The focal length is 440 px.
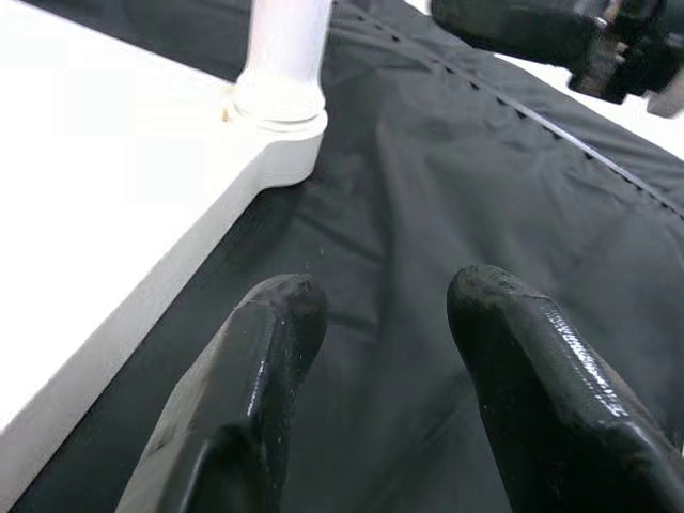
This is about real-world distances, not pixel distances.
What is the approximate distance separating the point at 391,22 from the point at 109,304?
0.47m

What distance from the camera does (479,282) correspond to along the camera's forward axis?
0.291ft

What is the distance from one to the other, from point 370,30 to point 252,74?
10.91 inches

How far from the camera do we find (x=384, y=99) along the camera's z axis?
0.35 metres

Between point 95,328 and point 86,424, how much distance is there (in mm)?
35

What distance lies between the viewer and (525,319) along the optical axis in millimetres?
70

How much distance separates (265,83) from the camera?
0.24 m

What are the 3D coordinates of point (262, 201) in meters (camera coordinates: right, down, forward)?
(-0.048, -0.032, 0.249)

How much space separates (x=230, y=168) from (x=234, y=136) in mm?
26

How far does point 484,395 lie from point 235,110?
0.21m

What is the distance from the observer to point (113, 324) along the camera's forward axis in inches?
5.57

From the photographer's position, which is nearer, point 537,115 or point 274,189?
point 274,189

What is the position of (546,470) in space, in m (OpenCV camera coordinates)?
(0.028, 0.030, 0.061)

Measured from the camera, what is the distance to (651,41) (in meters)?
0.17

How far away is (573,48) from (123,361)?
20.7 cm

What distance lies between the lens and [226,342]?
69 millimetres

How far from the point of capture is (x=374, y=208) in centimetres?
25.4

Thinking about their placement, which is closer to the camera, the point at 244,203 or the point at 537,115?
the point at 244,203

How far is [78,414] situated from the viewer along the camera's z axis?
13.8 cm

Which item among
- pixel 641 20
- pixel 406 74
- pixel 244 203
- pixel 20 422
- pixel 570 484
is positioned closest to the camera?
pixel 570 484

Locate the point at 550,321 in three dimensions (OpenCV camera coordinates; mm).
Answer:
(32, 10, 69)

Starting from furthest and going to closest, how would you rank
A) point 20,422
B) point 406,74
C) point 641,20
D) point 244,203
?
1. point 406,74
2. point 244,203
3. point 641,20
4. point 20,422

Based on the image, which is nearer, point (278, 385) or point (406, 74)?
point (278, 385)
